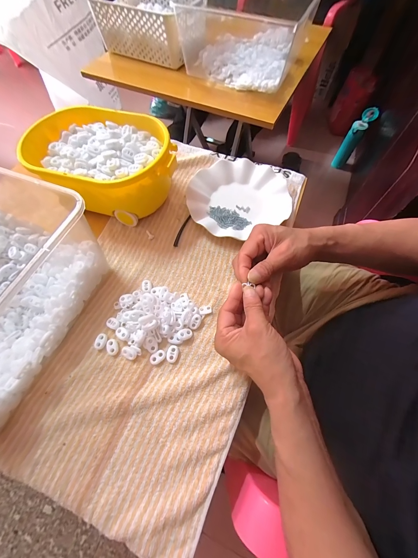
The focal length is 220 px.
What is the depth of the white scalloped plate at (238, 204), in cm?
41.2
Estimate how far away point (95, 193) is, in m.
0.338
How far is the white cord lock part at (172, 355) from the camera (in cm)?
30.7
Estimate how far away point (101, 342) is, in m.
0.312
